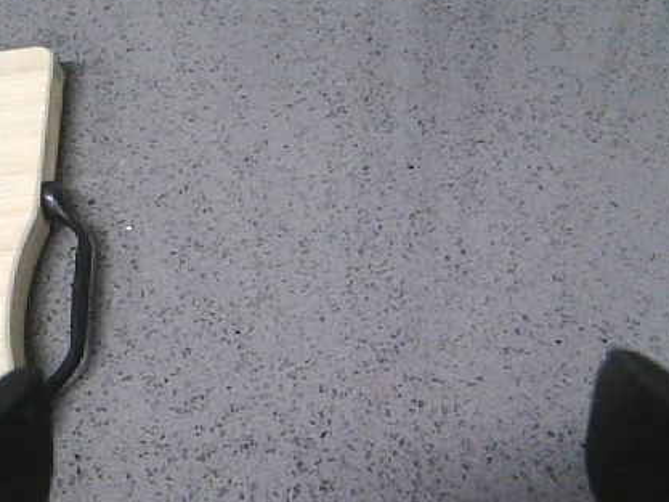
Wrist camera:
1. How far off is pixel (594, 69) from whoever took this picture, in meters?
Around 0.384 m.
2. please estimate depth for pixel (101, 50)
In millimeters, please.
Around 409 mm.
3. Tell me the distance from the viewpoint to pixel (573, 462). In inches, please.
Around 11.6 in.
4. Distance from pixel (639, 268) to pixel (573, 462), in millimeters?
Around 88 mm.
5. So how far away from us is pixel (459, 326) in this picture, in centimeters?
Around 32.3 cm.
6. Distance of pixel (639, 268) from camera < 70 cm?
Yes.
